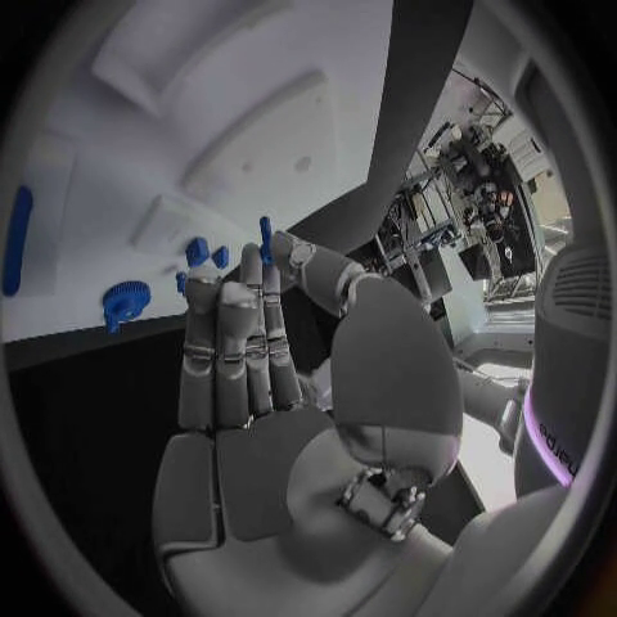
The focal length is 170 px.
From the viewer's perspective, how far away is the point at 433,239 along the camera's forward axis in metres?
1.140

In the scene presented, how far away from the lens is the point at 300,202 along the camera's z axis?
0.626 ft

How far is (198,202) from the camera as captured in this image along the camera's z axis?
11.4 cm

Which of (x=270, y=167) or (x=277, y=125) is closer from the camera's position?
(x=277, y=125)

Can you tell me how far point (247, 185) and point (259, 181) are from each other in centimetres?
1.0

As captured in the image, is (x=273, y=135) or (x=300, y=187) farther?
(x=300, y=187)

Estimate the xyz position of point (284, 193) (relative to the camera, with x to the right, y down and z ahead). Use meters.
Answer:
(-0.020, -0.093, 0.161)

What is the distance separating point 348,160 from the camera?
155mm

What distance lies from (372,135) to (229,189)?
0.141 m

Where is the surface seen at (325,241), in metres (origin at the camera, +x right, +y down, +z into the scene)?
(0.049, -0.121, 0.379)

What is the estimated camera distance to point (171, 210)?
0.103 m

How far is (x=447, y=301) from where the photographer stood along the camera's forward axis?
268.4 centimetres

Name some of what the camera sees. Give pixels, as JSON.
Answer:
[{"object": "small blue peg", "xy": [265, 238]}]

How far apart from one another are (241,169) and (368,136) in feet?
0.403

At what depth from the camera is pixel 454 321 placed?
2655 mm

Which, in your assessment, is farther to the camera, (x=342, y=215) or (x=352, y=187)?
(x=342, y=215)

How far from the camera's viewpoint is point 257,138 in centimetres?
9.1

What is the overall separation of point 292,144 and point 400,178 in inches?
9.12
